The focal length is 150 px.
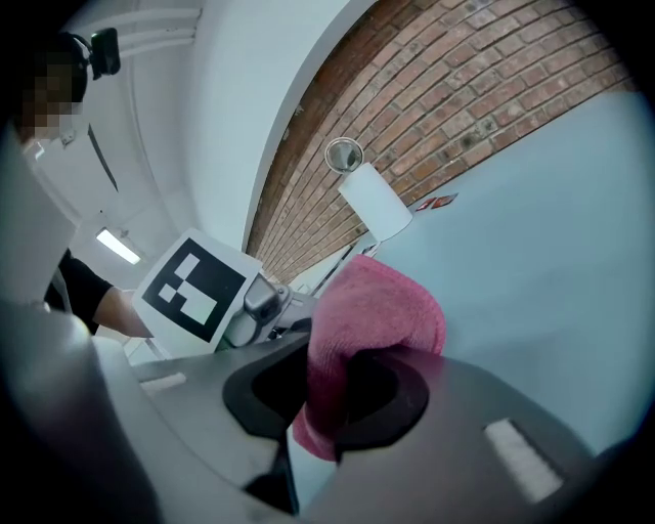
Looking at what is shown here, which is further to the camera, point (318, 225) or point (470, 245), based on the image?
point (318, 225)

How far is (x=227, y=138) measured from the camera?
2.420ft

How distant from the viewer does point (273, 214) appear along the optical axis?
1165mm

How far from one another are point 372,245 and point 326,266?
1.218 feet

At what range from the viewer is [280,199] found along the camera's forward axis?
1009mm

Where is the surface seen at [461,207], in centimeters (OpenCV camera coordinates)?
(27.9, -10.8, 26.3)

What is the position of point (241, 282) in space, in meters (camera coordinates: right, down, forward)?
(-0.065, 0.018, 0.102)

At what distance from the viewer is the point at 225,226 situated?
165.3 centimetres

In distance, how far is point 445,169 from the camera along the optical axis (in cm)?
42.0

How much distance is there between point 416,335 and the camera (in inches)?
3.12

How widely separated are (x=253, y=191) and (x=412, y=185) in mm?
948

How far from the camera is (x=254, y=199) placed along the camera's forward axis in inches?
40.14

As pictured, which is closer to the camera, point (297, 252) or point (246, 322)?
point (246, 322)

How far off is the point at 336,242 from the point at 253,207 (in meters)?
0.733

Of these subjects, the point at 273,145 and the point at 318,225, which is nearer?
the point at 273,145

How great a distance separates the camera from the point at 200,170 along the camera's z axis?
1.231 m

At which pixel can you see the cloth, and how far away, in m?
(379, 308), 0.086 m

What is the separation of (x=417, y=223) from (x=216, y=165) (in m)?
1.484
